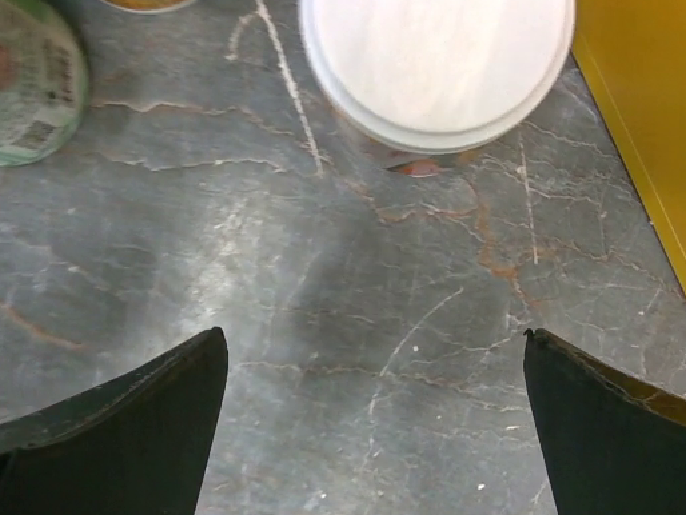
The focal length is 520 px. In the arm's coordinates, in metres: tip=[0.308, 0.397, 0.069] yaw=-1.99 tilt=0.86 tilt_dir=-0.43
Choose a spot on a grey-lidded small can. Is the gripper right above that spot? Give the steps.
Grey-lidded small can: pixel (20, 66)
Going straight down, the gripper lands at: (372, 327)
Gap right in the image ≈ -0.106 m
Gap up in the image ≈ 0.083 m
Image right, in the arm's axes = (cos(yaw), sin(yaw)) = (cos(-1.99), sin(-1.99)) = (-0.407, -0.913)
Image up, in the arm's axes = (-sin(yaw), cos(yaw)) = (0.913, -0.407)
Move = gap right · image right + gap up · image up = -0.106 · (-0.407, -0.913) + 0.083 · (0.913, -0.407) = (0.119, 0.063) m
Target = tip + move = (0.308, 0.397) + (0.119, 0.063) = (0.427, 0.460) m
Length of the move = √(0.119² + 0.063²) = 0.135 m
Lined up (within 0.02 m)? 0.135 ≥ 0.02, so no
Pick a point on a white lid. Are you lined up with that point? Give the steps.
White lid: pixel (438, 56)
Going straight down, the gripper lands at: (372, 327)
Gap right in the image ≈ 0.015 m
Gap up in the image ≈ 0.072 m
Image right, in the arm's axes = (cos(yaw), sin(yaw)) = (cos(-1.99), sin(-1.99)) = (-0.407, -0.913)
Image up, in the arm's axes = (-sin(yaw), cos(yaw)) = (0.913, -0.407)
Move = gap right · image right + gap up · image up = 0.015 · (-0.407, -0.913) + 0.072 · (0.913, -0.407) = (0.060, -0.043) m
Target = tip + move = (0.308, 0.397) + (0.060, -0.043) = (0.368, 0.354) m
Length of the move = √(0.060² + (-0.043)²) = 0.074 m
Lined up (within 0.02 m)? 0.074 ≥ 0.02, so no
